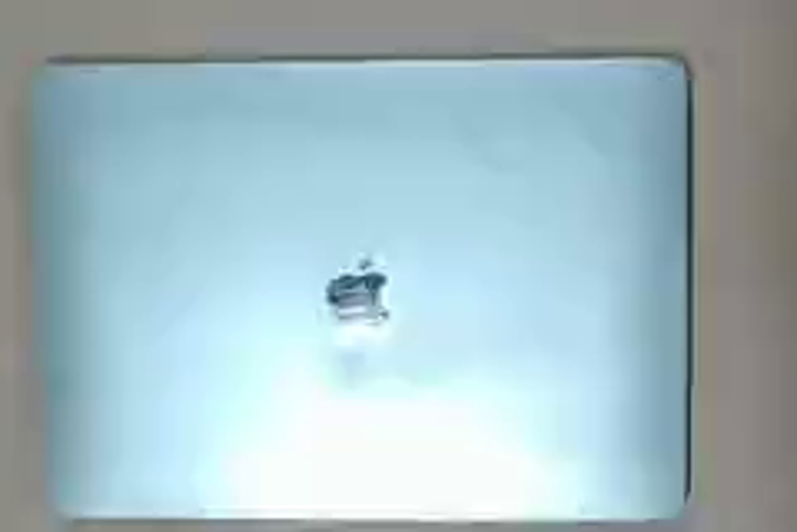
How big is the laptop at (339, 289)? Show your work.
Actual span ≈ 31.0 cm
Edge pixels: (34, 289), (689, 289)
Span in pixels = 689 - 34 = 655 px
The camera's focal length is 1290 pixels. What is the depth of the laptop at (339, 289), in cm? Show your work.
Distance from the camera = focal length × actual span / span in pixels = 1290 × 31.0 / 655 = 61.1 cm
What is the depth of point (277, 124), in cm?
59.9
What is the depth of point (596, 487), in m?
0.61
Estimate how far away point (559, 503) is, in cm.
61.3
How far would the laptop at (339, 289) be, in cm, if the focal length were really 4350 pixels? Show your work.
Distance from the camera = focal length × actual span / span in pixels = 4350 × 31.0 / 655 = 205.9 cm
